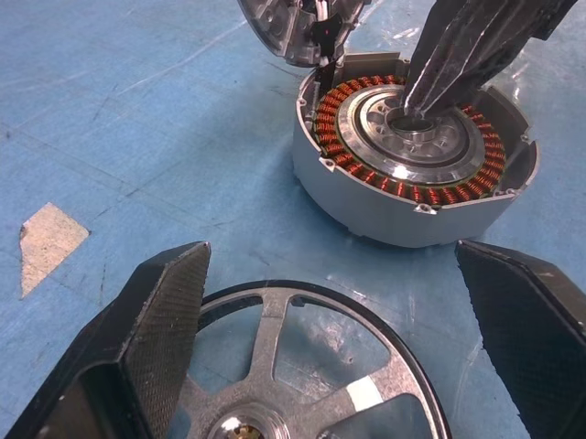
Which one is less deep in the scene, the spoked rotor at <302, 367> or the surface at <89, 176>? Use a full sentence.
Answer:
Measured from the camera, the closer of the spoked rotor at <302, 367> and the surface at <89, 176> is the spoked rotor at <302, 367>.
Which one is less deep in the scene, the surface at <184, 54> or the surface at <239, 215>? Use a full sentence.
Answer:
Measured from the camera, the closer of the surface at <184, 54> and the surface at <239, 215> is the surface at <239, 215>.
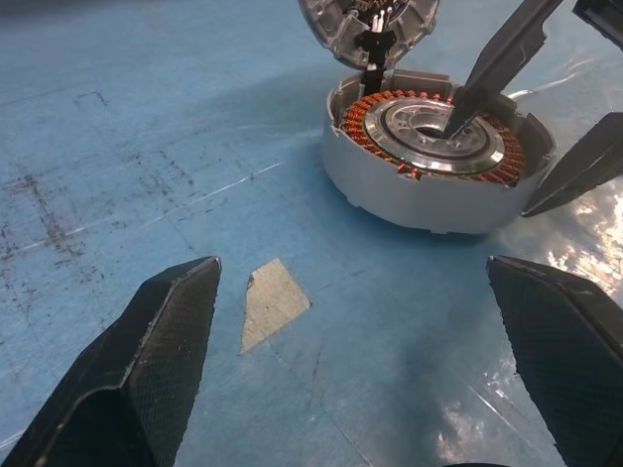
Which one is less deep in the scene, the surface at <555, 47> or the housing at <431, 193>? Use a full sentence.
Answer:
Measured from the camera, the closer of the surface at <555, 47> and the housing at <431, 193> is the housing at <431, 193>.
Which one is less deep in the scene, the surface at <285, 177> or the surface at <390, 401>? Use a full sentence.
Answer:
Measured from the camera, the closer of the surface at <285, 177> and the surface at <390, 401> is the surface at <390, 401>.
